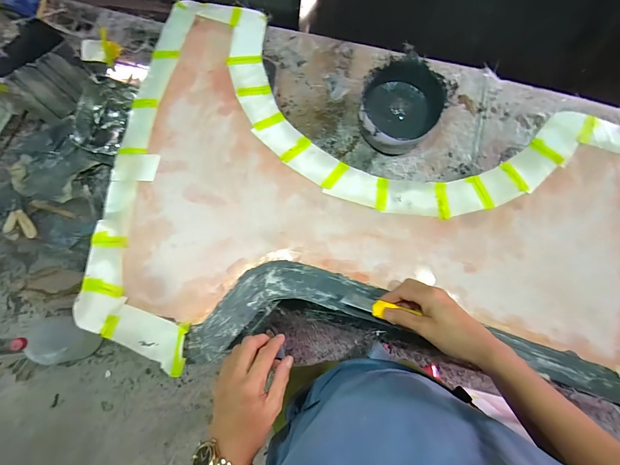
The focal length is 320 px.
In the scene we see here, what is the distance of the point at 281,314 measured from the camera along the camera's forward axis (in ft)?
4.328

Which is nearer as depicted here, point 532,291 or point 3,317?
point 532,291

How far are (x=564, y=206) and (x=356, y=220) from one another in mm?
328

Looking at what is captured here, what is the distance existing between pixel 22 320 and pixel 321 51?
1.598 meters

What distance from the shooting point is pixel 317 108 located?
29.51 inches

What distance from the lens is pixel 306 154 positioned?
54.1 centimetres

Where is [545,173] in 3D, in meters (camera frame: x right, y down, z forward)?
(0.377, -0.094, 0.509)

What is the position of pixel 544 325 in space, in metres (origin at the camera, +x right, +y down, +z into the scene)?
(0.347, 0.137, 0.470)

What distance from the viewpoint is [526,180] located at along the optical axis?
1.677 feet

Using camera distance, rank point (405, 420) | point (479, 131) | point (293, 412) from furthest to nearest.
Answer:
point (479, 131) → point (293, 412) → point (405, 420)

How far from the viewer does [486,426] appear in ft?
1.058

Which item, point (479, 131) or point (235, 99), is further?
point (479, 131)

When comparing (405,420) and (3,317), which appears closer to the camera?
(405,420)

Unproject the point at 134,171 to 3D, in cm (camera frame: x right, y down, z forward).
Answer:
(-29.2, -10.2, 52.8)

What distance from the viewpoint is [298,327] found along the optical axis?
4.327 ft

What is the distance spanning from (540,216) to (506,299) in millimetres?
143

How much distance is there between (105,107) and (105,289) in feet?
1.556

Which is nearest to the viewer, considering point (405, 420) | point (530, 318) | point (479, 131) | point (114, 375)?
point (405, 420)

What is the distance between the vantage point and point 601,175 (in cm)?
51.0

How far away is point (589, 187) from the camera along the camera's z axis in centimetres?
51.1

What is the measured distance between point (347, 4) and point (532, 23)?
2.084 feet

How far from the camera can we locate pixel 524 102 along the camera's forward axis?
0.718 m

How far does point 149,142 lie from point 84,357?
1184 mm
